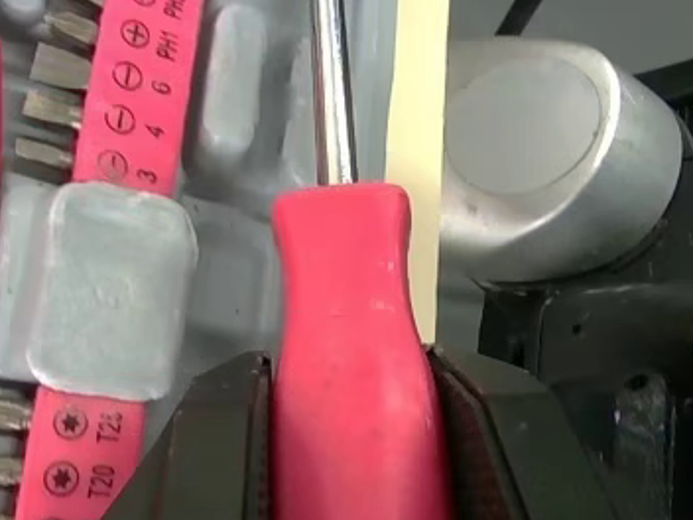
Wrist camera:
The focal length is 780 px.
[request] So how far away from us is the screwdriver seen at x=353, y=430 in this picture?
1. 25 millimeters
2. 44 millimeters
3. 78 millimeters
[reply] 3. 78 millimeters
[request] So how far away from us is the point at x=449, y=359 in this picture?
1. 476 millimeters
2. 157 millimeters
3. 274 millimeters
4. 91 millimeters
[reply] 4. 91 millimeters
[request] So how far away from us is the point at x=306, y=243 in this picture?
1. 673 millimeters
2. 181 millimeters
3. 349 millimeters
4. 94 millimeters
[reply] 4. 94 millimeters
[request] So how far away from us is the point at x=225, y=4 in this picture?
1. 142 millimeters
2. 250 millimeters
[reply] 1. 142 millimeters
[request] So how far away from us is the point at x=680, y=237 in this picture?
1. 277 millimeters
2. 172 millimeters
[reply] 1. 277 millimeters
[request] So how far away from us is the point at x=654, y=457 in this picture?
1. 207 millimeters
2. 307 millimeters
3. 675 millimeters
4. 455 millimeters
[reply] 1. 207 millimeters
